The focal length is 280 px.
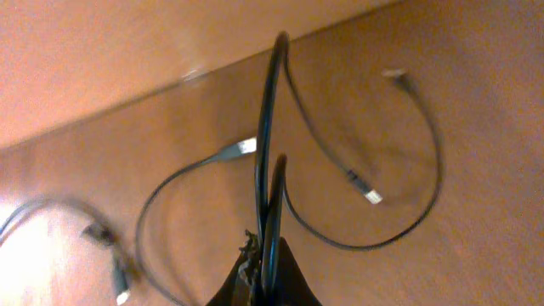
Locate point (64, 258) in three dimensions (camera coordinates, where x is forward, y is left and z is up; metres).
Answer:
(0.278, 0.213, -0.108)

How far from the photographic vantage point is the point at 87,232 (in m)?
0.283

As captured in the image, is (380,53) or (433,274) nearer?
(433,274)

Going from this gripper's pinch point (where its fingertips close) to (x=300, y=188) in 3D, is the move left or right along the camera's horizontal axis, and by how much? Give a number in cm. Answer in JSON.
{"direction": "right", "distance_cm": 2.8}

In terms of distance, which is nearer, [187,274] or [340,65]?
[187,274]

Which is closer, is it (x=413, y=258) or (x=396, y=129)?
(x=413, y=258)

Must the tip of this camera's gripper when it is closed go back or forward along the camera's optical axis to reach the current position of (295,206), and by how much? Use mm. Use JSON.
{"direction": "forward", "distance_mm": 171}

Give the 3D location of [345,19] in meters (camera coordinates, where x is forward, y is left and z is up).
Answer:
(0.315, -0.083, 0.154)

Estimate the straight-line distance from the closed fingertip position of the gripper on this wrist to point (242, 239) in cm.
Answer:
17.7

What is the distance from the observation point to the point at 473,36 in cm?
29.6

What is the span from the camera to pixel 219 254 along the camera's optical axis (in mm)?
263

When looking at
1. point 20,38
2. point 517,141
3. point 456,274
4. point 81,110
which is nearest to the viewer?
point 20,38

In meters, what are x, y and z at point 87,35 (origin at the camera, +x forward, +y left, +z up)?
(0.225, 0.152, 0.097)

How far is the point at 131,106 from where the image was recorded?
0.319m

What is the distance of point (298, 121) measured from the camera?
0.291 meters

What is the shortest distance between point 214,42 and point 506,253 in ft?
1.087

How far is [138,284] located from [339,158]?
0.231 metres

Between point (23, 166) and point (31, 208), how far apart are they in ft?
0.180

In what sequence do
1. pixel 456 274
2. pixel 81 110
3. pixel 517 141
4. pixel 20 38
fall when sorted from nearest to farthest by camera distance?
pixel 20 38, pixel 456 274, pixel 517 141, pixel 81 110

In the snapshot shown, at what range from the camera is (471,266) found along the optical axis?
23.5 centimetres

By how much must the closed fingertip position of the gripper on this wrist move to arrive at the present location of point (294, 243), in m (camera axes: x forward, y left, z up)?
(0.162, -0.021, -0.050)

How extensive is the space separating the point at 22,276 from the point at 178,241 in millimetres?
167

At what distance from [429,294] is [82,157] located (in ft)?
1.232

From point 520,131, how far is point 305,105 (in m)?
0.208

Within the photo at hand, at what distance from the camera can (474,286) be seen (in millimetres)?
231

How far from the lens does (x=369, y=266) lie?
245 millimetres

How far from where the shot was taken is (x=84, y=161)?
0.308 meters
